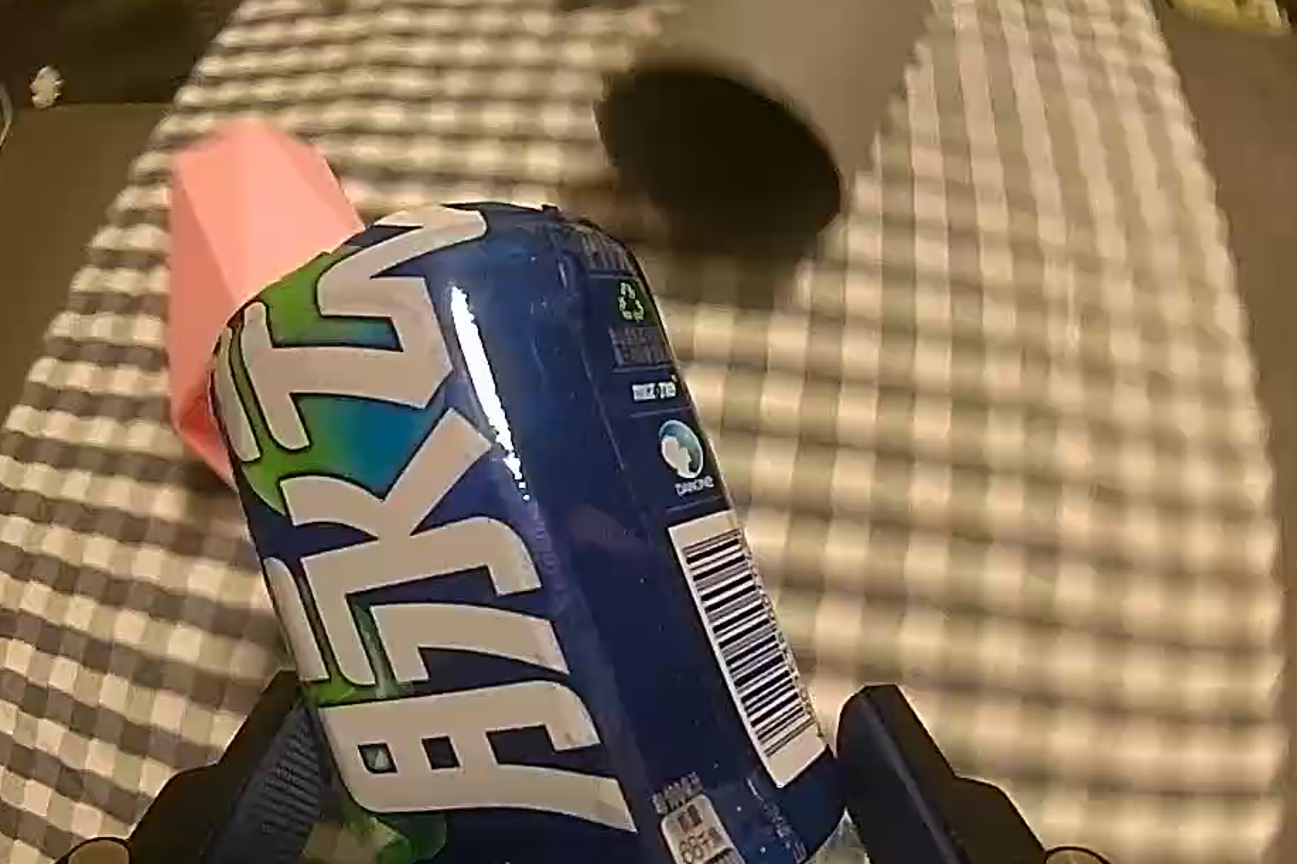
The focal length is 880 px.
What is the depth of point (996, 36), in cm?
27.3
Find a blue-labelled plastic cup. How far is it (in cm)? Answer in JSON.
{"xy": [532, 600], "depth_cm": 9.1}
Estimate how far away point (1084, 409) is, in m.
0.209
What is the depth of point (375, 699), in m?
0.093
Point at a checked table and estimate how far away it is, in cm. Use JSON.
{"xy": [1014, 501], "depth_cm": 20.2}
